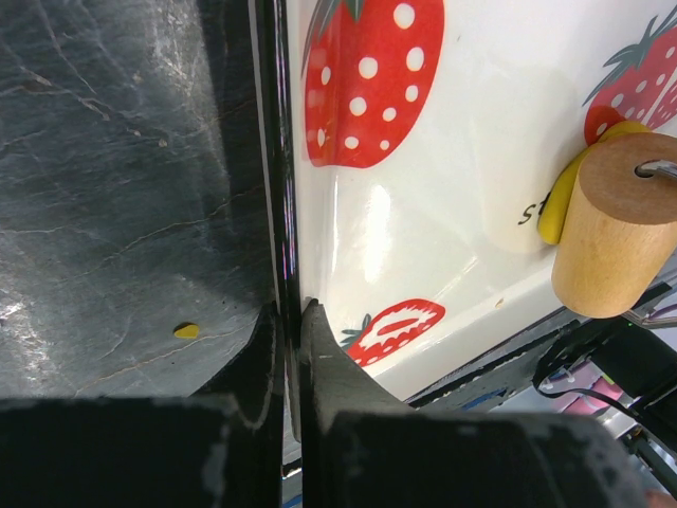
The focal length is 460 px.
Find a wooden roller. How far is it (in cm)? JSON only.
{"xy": [634, 212], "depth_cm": 16.3}
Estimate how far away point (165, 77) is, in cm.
8.6
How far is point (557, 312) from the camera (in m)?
0.35
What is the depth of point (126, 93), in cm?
8.4
